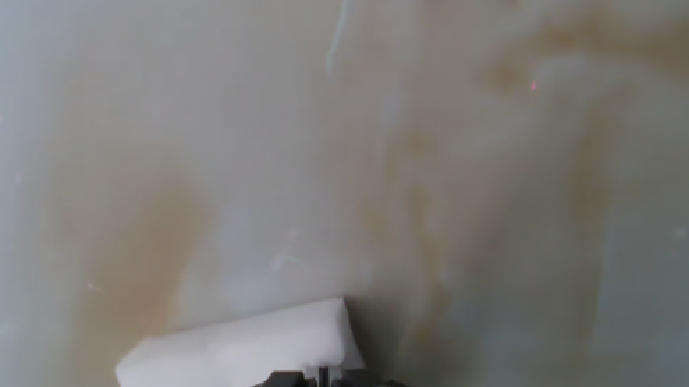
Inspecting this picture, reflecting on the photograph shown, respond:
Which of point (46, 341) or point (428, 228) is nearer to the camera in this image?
point (428, 228)

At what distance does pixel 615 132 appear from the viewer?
0.234m

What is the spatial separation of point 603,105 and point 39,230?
237 mm

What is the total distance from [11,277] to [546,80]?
0.807 feet

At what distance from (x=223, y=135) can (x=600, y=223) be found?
0.499 ft

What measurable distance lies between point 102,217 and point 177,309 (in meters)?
0.053

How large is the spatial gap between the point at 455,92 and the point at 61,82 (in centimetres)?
15.4

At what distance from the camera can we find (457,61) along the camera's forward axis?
0.754 ft

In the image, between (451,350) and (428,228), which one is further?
(451,350)

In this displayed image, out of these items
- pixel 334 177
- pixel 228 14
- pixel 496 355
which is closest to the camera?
pixel 228 14

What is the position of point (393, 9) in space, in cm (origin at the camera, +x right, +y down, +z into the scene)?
(1.7, -6.5, 22.5)

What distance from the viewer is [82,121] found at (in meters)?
0.254

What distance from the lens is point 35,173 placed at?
0.871 ft

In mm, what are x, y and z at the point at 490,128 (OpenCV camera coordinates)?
(55, -24, 238)

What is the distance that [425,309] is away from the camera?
0.271 meters

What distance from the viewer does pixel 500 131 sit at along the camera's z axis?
0.780 feet

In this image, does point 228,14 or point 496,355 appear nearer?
point 228,14

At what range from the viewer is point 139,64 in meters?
0.243

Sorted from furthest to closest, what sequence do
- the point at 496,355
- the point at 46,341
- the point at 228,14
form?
the point at 46,341, the point at 496,355, the point at 228,14

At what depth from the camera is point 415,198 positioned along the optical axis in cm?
25.2

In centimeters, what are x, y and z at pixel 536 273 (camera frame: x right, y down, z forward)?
(7.9, 3.3, 25.9)

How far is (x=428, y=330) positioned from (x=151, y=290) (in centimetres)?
12.5

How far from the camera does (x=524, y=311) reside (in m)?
0.266
